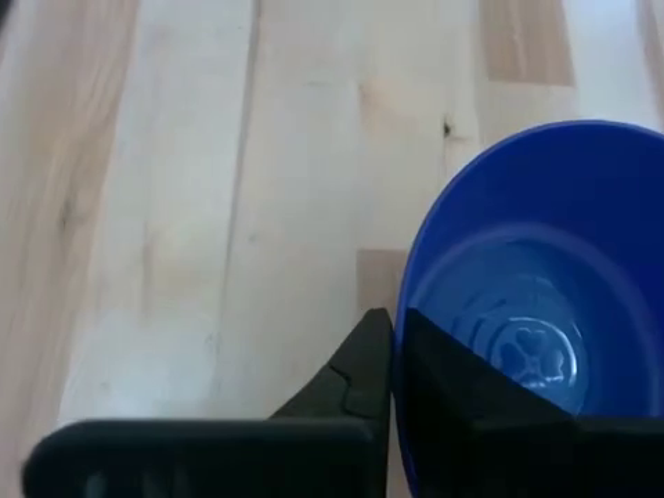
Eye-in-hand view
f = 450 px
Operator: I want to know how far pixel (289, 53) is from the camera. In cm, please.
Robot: approx. 19 centimeters
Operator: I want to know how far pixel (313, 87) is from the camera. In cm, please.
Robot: approx. 18 centimeters
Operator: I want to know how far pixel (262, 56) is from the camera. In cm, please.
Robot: approx. 18 centimeters
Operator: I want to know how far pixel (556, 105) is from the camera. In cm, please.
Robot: approx. 19 centimeters
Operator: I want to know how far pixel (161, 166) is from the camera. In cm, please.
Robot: approx. 17 centimeters
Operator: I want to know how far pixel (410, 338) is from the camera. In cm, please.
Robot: approx. 9 centimeters
